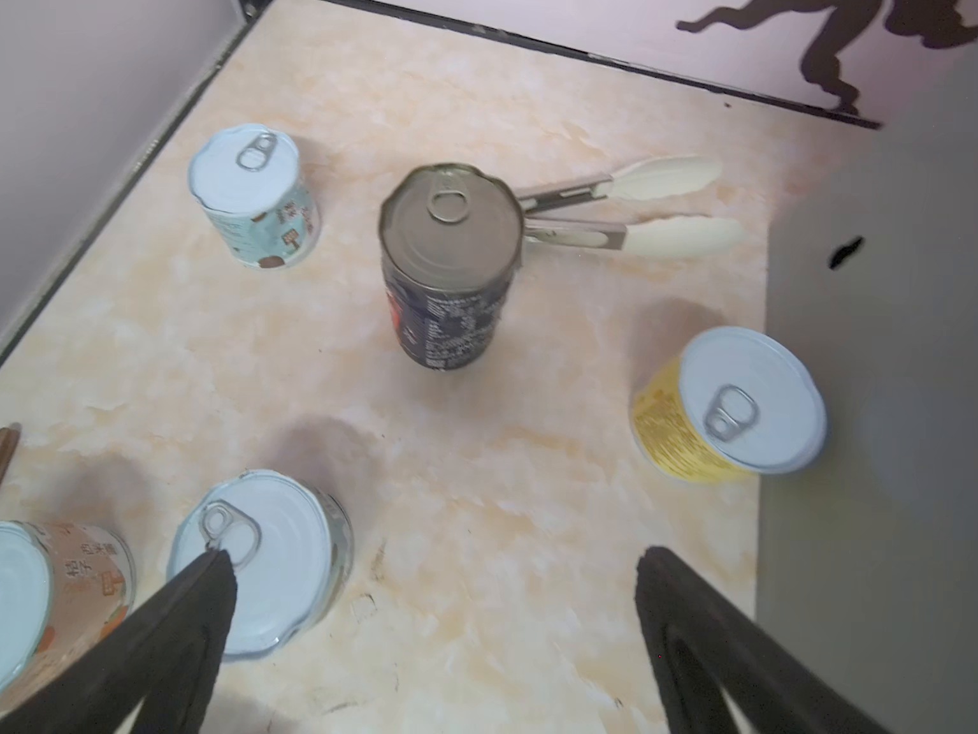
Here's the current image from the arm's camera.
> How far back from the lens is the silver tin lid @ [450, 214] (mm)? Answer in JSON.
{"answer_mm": 218}
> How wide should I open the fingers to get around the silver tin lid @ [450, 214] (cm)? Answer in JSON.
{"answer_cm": 7.2}
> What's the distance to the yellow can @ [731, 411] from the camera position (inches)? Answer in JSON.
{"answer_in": 8.9}
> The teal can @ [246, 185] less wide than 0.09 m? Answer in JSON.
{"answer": true}
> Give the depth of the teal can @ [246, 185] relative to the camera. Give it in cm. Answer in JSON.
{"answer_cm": 28.2}
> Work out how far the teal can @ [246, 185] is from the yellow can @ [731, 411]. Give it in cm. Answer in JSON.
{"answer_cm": 31.4}
